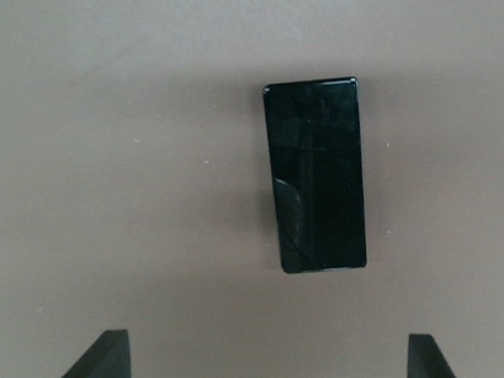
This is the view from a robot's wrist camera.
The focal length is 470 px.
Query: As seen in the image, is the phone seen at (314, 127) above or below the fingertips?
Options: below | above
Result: above
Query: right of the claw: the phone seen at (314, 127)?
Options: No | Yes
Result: Yes
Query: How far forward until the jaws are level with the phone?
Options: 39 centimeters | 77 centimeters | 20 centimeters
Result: 20 centimeters
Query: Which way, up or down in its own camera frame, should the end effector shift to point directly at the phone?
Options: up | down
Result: up
